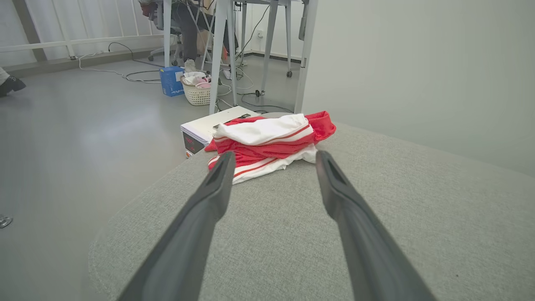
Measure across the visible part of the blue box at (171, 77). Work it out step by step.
Real span: about 21.5 cm
Opposite edges: (171, 66), (172, 96)
Apparent span = sqrt((172 - 171)^2 + (96 - 66)^2) = 30 px
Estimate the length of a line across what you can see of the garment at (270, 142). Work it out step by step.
Real span: about 8.3 cm
Opposite edges: (264, 118), (278, 169)
Apparent span = sqrt((278 - 264)^2 + (169 - 118)^2) = 53 px
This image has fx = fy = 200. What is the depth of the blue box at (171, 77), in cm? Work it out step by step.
Depth = focal length * real span / apparent span = 200 * 21.5 / 30 = 143.3 cm
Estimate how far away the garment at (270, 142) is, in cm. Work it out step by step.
Depth = focal length * real span / apparent span = 200 * 8.3 / 53 = 31.3 cm
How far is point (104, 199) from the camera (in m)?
0.75
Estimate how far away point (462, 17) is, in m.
0.46
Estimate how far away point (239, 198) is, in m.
0.28
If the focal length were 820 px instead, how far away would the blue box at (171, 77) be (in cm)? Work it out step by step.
Depth = focal length * real span / apparent span = 820 * 21.5 / 30 = 587.7 cm
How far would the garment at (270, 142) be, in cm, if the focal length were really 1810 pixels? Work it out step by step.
Depth = focal length * real span / apparent span = 1810 * 8.3 / 53 = 283.5 cm
